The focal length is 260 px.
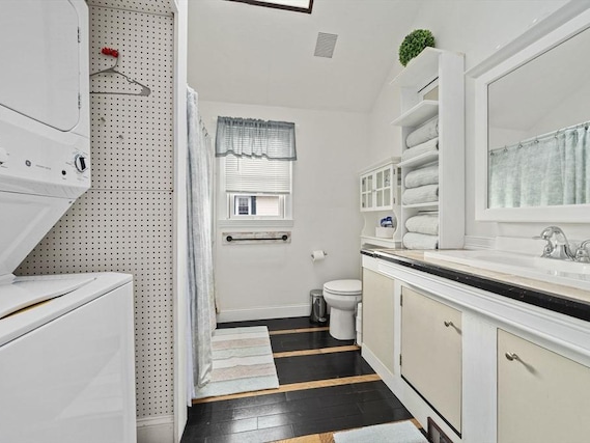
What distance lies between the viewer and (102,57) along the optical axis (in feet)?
3.86

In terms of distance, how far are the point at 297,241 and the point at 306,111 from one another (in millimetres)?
1459

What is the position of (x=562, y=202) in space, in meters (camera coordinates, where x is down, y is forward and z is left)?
(-0.08, 1.14, -1.17)

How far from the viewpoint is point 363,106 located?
290cm

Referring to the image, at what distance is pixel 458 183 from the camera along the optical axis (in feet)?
5.54

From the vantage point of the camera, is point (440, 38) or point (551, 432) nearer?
point (551, 432)

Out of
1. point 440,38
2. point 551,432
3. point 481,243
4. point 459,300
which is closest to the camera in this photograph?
point 551,432

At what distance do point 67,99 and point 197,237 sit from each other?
0.90 metres

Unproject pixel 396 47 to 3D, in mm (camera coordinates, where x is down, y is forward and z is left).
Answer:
(-1611, 2386, -936)

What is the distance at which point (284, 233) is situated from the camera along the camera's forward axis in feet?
9.39

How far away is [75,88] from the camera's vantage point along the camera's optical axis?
92cm

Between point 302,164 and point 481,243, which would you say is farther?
point 302,164

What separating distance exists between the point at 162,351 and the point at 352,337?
1667 mm

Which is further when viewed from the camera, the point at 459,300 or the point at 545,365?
the point at 459,300

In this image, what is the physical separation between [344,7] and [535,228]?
2.10 meters

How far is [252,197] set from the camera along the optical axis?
114 inches

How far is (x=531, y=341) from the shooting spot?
84 cm

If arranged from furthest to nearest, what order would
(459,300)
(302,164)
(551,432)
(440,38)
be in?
(302,164)
(440,38)
(459,300)
(551,432)

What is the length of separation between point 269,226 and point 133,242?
1.69 metres

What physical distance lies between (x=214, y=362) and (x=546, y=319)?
2014mm

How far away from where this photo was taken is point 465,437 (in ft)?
3.59

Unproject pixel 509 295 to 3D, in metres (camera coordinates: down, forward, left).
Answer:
(0.24, 0.84, -0.69)

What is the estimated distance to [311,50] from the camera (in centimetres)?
237
